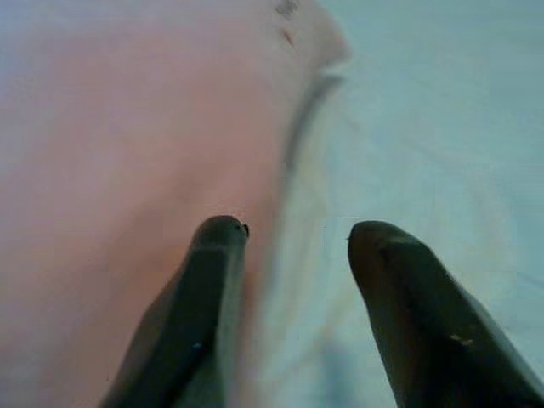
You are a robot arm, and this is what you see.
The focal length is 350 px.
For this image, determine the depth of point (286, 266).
Approx. 0.196m
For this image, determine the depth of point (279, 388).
Approx. 0.160m
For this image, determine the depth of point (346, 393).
Approx. 0.159m
